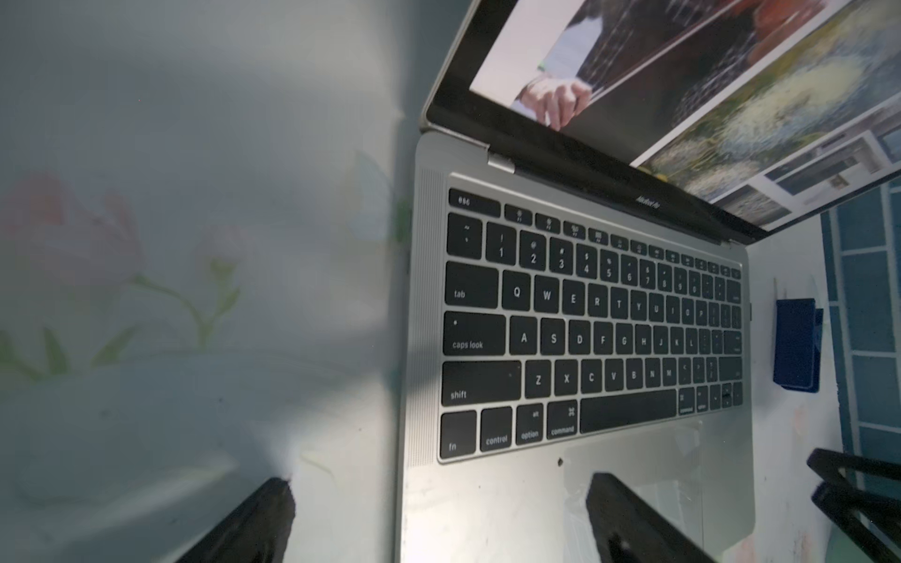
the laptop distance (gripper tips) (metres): 0.152
